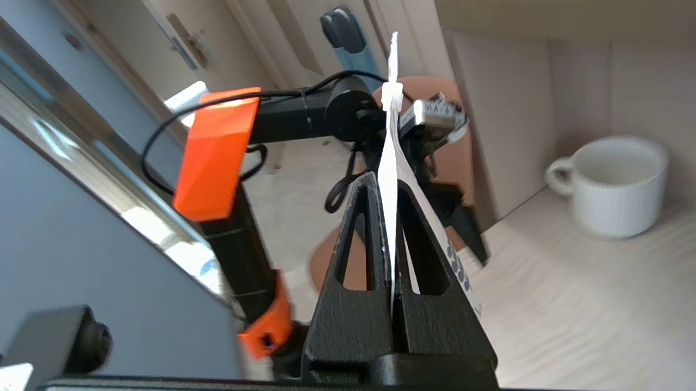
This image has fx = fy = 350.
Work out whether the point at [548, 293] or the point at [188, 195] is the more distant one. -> the point at [548, 293]
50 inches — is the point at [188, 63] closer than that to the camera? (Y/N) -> N
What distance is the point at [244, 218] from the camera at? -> 16.3 inches
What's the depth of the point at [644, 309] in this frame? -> 14.9 inches
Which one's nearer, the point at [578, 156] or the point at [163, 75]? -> the point at [578, 156]
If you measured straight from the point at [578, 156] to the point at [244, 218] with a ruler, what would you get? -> 16.8 inches
